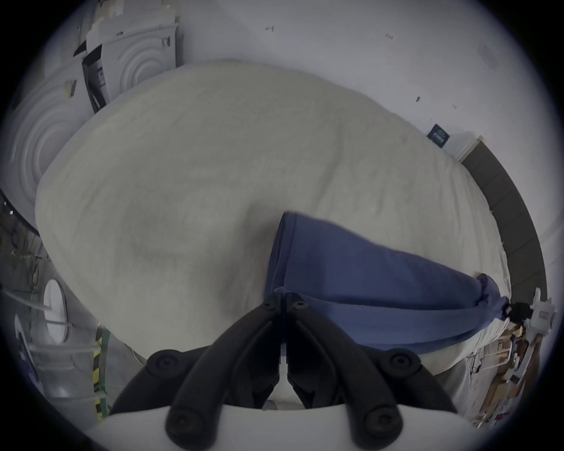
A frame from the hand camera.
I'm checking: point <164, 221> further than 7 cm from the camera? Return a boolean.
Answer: true
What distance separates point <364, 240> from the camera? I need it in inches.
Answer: Roughly 7.2 in from the viewpoint.
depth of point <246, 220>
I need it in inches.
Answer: The depth is 6.5 in.
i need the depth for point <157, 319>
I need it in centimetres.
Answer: Looks like 10.4 cm.
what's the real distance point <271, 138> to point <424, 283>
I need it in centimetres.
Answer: Close to 32.4 cm.
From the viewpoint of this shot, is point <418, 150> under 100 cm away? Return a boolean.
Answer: true
